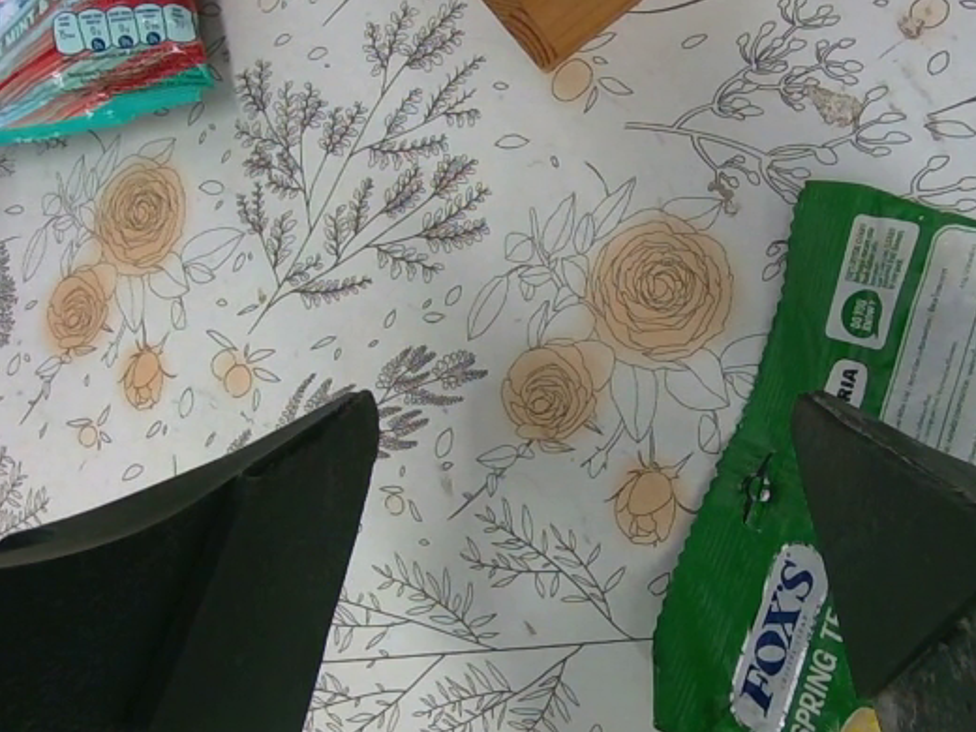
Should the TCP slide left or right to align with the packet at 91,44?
Left.
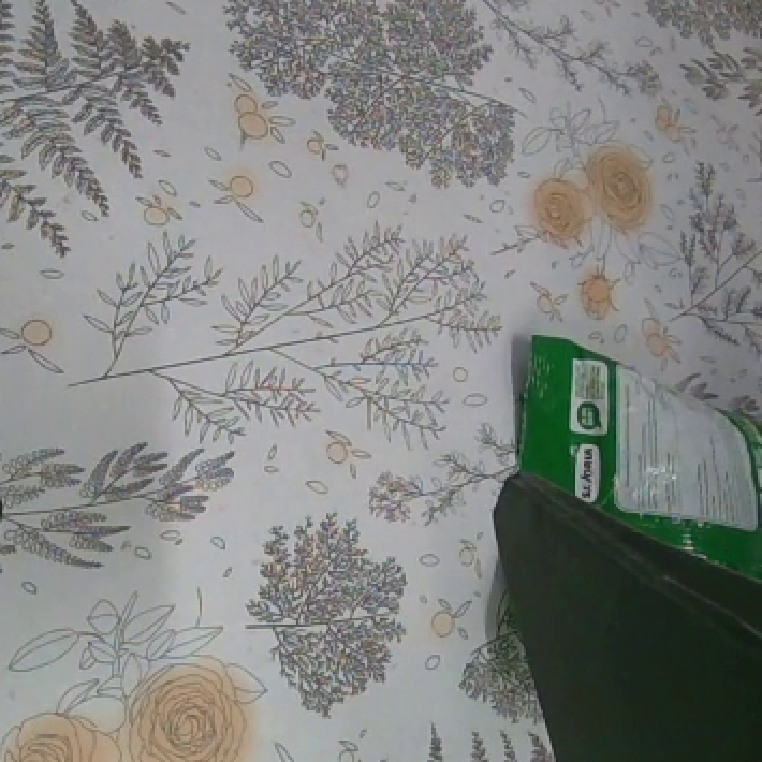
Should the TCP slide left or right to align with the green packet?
Right.
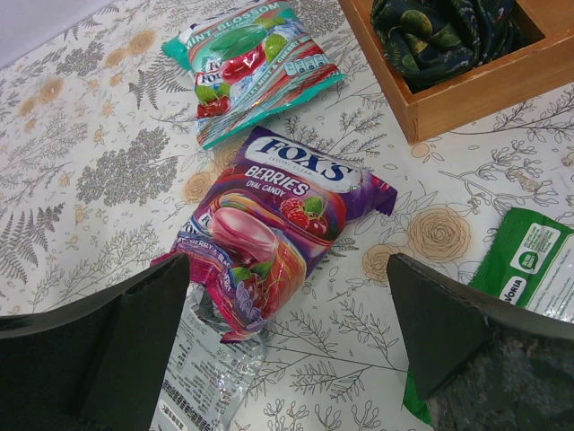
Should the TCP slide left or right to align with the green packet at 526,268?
Right.
